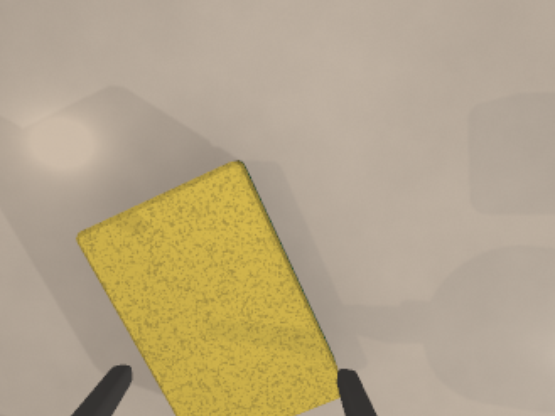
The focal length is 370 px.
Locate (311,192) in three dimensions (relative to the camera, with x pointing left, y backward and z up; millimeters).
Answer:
(-14, -160, 6)

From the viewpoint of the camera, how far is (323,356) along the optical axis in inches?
5.64

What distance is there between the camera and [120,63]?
0.151 m

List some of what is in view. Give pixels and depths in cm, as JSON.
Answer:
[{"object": "sponge", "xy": [215, 307], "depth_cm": 13.9}]

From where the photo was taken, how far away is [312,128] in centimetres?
15.6

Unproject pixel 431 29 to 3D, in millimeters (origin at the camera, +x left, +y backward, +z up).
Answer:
(-61, -152, 71)

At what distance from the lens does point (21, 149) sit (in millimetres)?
155

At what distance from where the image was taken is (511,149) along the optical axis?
6.28 inches

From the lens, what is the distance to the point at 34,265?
0.163 m

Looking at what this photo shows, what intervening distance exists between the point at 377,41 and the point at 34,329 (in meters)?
0.198

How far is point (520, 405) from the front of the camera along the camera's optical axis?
0.178 m

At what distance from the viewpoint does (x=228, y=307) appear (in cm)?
13.9
